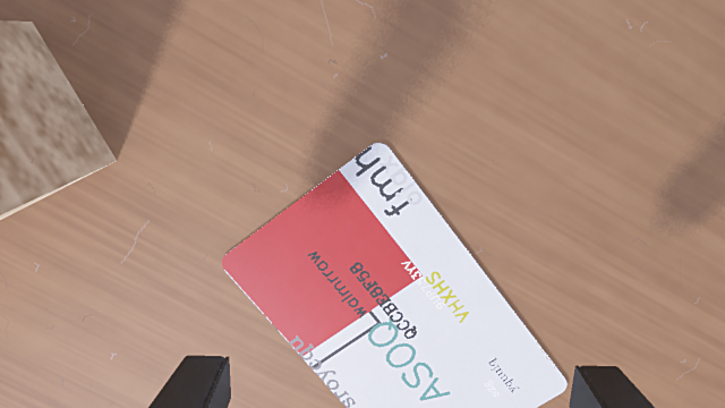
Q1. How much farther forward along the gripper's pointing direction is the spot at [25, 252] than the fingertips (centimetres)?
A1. 3.3 cm

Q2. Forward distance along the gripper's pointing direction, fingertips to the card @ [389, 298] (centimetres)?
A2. 2.8 cm

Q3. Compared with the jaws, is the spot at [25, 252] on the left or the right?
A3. Left

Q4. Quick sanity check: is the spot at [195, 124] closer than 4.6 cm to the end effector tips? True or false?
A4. False

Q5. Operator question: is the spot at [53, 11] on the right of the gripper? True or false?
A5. False

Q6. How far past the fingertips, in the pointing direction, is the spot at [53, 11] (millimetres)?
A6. 32 mm

